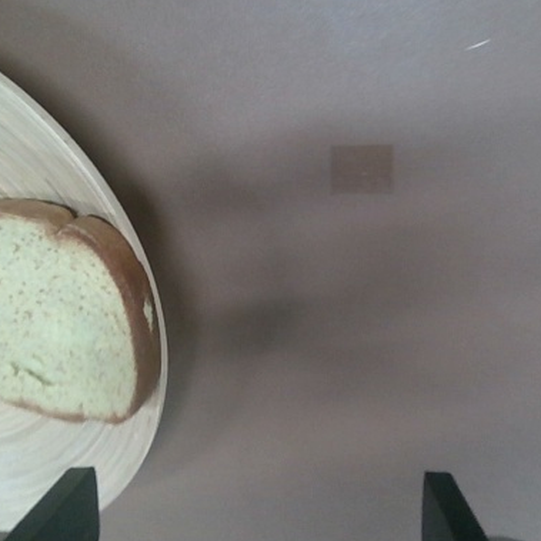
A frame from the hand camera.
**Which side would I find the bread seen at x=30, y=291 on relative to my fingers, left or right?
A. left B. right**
A

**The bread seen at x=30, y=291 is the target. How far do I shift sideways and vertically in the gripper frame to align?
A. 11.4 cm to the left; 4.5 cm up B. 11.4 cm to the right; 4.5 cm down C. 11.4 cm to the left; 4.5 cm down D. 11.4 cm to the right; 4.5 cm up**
A

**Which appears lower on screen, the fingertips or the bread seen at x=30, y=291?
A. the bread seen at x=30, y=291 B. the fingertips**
B

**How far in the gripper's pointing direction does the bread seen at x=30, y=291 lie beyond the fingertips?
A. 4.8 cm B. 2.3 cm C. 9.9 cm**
C

